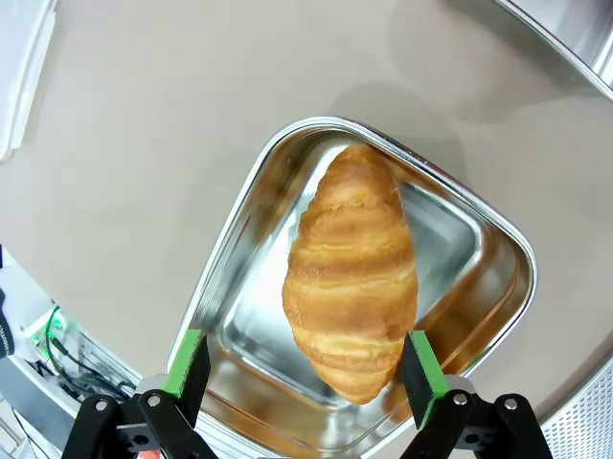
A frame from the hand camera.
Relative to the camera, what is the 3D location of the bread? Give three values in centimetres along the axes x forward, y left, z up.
(14.9, -1.8, -2.2)
